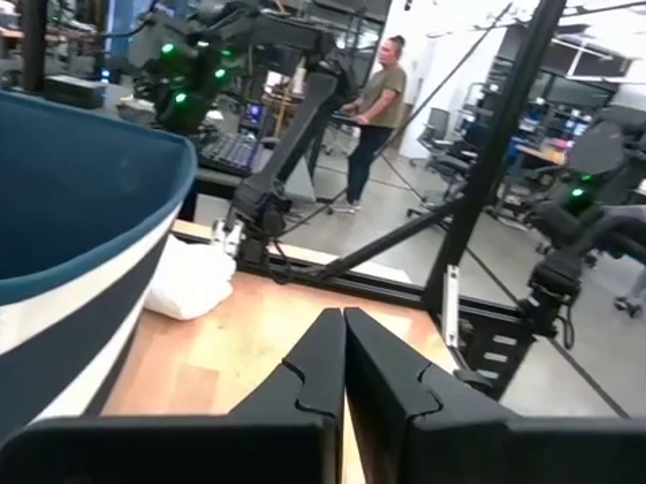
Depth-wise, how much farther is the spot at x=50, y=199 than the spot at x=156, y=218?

roughly 223 millimeters

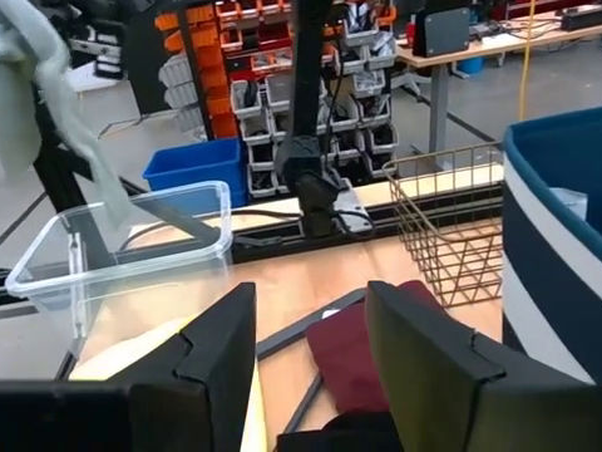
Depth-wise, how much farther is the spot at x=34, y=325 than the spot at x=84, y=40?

roughly 1434 millimeters

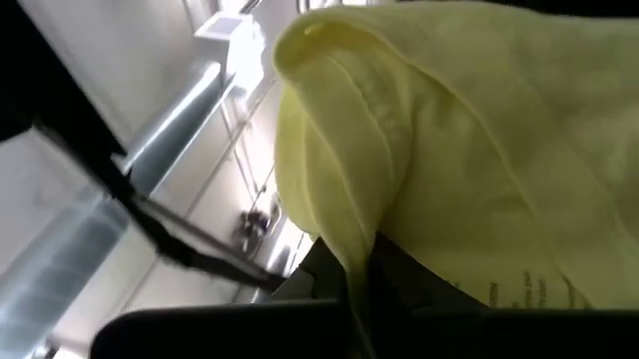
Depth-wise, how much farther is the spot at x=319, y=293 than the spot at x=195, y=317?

roughly 28 millimeters

